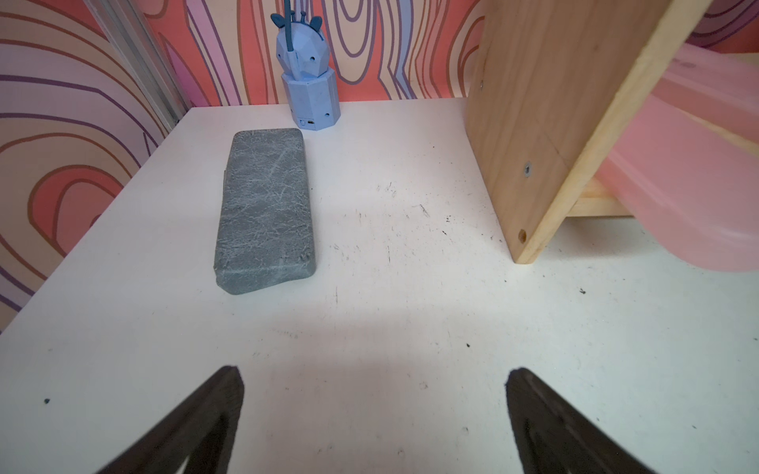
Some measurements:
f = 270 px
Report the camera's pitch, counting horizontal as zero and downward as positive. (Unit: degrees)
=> 51 deg
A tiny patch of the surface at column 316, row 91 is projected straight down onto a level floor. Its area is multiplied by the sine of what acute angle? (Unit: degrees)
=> 3 deg
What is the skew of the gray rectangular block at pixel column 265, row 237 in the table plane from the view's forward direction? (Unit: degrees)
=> 11 deg
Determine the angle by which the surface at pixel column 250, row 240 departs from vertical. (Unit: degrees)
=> 79 deg
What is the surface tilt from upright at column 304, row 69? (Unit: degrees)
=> 1 deg
